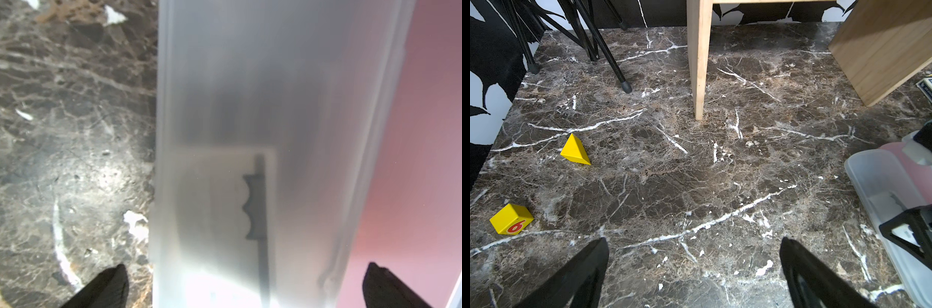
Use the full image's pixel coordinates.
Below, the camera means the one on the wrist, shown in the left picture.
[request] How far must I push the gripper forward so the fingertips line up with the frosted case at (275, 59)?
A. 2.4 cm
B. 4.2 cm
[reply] B.
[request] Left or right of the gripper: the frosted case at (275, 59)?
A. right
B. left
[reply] A.
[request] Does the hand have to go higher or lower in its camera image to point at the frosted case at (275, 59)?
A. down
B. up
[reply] B.
